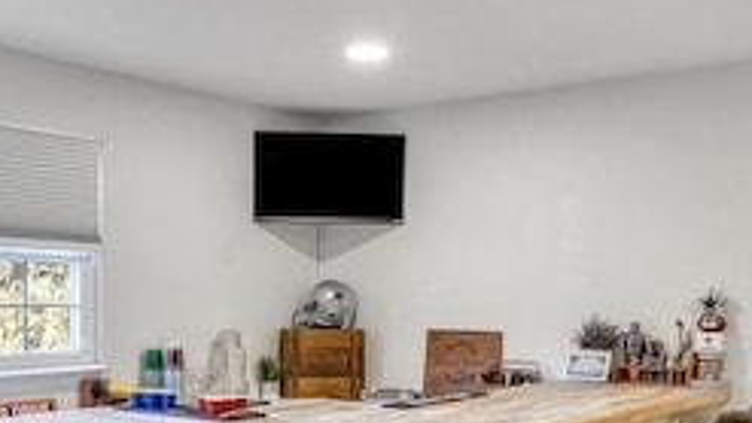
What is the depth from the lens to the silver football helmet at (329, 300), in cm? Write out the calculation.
Edges: (293, 310), (358, 310)
Actual size parallel to the image plane ≈ 33.3 cm
Size in the image = 358 - 293 = 65 px
Focal length ≈ 950 px
Depth = focal length * actual size / size in the image = 950 * 33.3 / 65 = 486.7 cm
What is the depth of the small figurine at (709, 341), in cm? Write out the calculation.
Edges: (714, 289), (708, 382)
Actual size parallel to the image plane ≈ 37.1 cm
Size in the image = sqrt((714 - 708)^2 + (382 - 289)^2) = 93 px
Depth = focal length * actual size / size in the image = 950 * 37.1 / 93 = 379.0 cm
